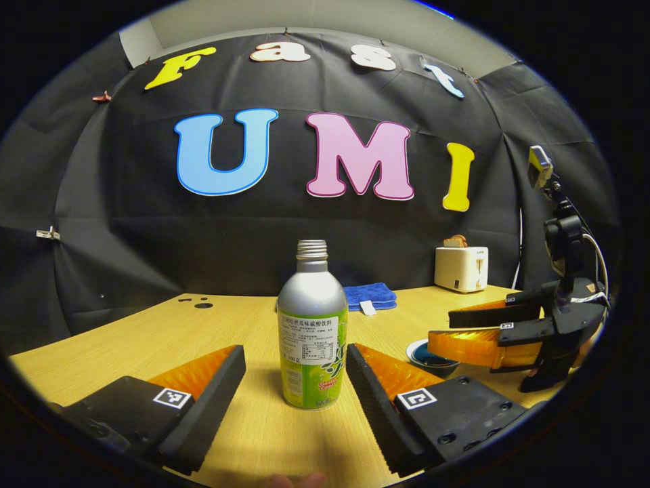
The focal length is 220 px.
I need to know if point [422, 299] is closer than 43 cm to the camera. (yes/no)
no
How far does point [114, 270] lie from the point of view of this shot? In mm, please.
432 mm or so.
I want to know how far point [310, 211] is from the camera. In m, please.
About 0.599 m from the camera.
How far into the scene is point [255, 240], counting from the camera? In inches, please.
Point [255, 240] sits about 22.9 in away.
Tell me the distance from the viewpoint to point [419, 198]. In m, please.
0.694 m.
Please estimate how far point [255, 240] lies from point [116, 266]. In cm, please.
approx 48.3 cm
